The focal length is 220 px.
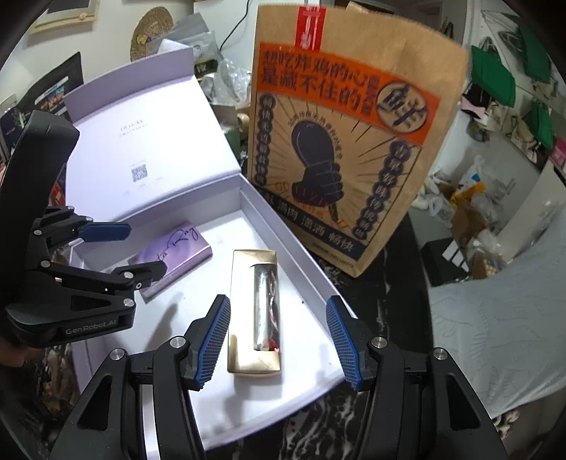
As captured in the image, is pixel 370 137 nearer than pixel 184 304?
Yes

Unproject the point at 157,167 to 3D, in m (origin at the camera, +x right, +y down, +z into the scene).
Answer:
(-0.136, -0.083, 0.208)

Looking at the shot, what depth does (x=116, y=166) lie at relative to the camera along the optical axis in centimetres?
19.5

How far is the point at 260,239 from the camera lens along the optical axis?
0.247 metres

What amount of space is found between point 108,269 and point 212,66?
0.494m

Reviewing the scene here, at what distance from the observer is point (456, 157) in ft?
4.233

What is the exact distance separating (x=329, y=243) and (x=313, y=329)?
8.5cm

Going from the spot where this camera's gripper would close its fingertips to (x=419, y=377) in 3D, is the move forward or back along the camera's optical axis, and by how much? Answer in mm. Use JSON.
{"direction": "back", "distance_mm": 69}

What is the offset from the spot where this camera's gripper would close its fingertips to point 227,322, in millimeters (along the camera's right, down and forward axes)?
(-29, 7, -19)

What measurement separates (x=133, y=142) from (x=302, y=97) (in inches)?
8.31

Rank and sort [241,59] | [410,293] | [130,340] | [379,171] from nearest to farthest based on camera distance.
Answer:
[379,171] → [130,340] → [410,293] → [241,59]

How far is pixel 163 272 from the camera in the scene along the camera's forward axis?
168mm

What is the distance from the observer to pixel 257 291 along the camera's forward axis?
16.2 centimetres

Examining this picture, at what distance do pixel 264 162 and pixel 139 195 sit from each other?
138 millimetres

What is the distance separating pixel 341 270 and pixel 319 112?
0.161 metres

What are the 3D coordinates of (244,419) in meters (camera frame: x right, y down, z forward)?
(-0.028, 0.145, 0.133)

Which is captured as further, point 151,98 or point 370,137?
point 151,98

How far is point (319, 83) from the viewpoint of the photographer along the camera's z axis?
0.400ft

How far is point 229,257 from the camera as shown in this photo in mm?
231

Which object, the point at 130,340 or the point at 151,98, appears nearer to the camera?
the point at 130,340

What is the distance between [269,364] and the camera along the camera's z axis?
12.7 centimetres

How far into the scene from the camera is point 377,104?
0.108 meters

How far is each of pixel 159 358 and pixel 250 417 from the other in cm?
12.5

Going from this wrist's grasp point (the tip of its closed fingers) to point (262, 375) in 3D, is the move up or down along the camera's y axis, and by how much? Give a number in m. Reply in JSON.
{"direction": "down", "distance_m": 0.055}

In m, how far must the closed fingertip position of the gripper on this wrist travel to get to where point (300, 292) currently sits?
0.080

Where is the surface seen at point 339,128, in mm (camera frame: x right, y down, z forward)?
(44, -82, 138)

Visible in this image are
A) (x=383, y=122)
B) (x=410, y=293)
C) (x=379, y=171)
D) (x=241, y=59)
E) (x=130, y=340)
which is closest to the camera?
(x=383, y=122)
